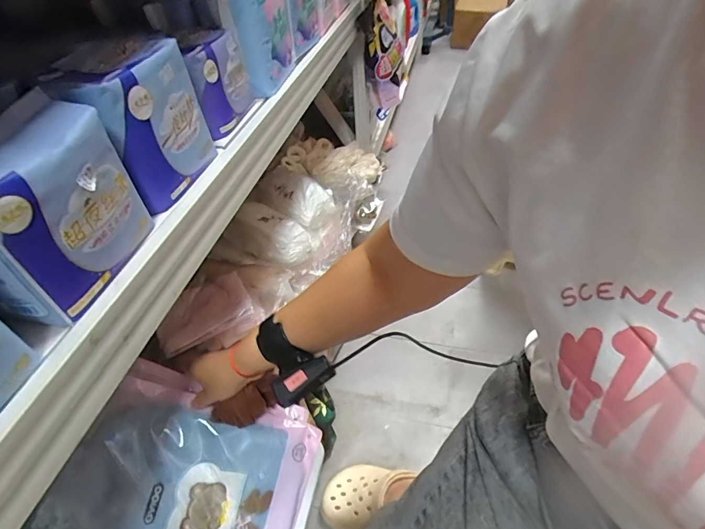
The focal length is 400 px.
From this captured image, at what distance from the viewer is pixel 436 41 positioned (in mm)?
2169

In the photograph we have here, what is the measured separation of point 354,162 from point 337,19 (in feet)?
1.083

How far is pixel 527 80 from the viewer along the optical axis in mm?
204

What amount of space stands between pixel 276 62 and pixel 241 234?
334 mm

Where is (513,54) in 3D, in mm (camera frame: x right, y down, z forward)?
(86, -112, 211)

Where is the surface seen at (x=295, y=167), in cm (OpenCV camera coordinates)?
(-14.6, -24.7, 101.2)

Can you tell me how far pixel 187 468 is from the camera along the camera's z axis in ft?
1.681

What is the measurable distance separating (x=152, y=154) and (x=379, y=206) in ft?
2.351

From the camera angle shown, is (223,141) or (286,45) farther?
(286,45)

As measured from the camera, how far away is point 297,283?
0.791 metres

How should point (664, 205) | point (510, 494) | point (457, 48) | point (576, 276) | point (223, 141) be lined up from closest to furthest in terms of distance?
point (664, 205), point (576, 276), point (510, 494), point (223, 141), point (457, 48)

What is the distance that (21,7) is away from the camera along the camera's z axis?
0.491 metres

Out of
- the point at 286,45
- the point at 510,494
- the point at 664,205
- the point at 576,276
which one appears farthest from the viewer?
the point at 286,45

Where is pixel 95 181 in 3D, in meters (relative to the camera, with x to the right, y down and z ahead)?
(-0.190, -0.061, 0.293)

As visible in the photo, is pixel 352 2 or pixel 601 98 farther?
pixel 352 2

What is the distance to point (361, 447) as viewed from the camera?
0.830 m

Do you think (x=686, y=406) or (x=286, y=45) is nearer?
(x=686, y=406)

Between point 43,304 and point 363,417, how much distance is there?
704 mm

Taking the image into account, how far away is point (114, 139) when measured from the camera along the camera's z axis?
12.78 inches

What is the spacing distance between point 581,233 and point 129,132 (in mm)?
345

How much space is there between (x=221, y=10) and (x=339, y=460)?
79.0 centimetres

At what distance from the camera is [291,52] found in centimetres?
60.7

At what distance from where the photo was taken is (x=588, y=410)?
7.88 inches
